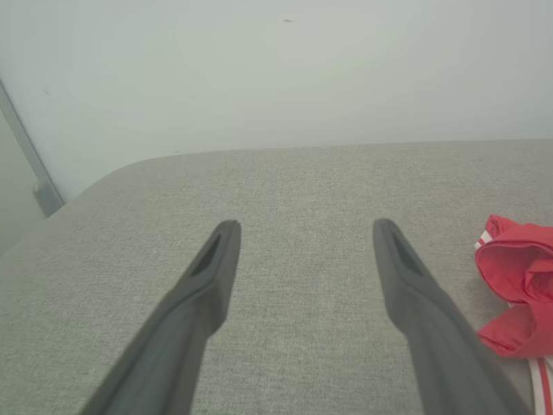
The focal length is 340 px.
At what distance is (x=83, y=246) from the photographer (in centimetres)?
36.3

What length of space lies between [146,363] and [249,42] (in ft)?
2.102

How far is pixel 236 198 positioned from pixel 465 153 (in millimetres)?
295

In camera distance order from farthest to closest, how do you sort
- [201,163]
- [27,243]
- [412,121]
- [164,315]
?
[412,121]
[201,163]
[27,243]
[164,315]

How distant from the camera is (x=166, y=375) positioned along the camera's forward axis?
0.066 meters

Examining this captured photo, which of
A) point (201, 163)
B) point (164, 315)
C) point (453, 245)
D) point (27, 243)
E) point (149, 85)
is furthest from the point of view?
point (149, 85)

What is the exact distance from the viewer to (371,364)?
200mm

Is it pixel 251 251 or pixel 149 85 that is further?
pixel 149 85

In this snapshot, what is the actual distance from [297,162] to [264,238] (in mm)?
170

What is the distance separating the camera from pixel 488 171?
0.352 meters

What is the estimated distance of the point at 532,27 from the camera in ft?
1.623

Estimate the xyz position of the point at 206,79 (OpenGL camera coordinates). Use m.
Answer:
(-0.133, 0.249, -0.670)

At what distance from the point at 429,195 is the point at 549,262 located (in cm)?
15.8

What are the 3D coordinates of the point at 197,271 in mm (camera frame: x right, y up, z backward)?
(-20, -16, -89)

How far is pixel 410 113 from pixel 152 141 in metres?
0.552

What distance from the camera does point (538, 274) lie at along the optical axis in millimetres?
179

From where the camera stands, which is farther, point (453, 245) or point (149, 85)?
point (149, 85)

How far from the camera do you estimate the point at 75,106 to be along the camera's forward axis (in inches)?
30.32

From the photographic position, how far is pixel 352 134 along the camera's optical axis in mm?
661

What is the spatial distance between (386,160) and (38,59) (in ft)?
2.412

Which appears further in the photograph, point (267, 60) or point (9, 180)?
point (9, 180)

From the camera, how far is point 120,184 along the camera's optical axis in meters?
0.491

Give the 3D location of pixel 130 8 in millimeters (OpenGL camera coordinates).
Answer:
(-262, 360, -630)
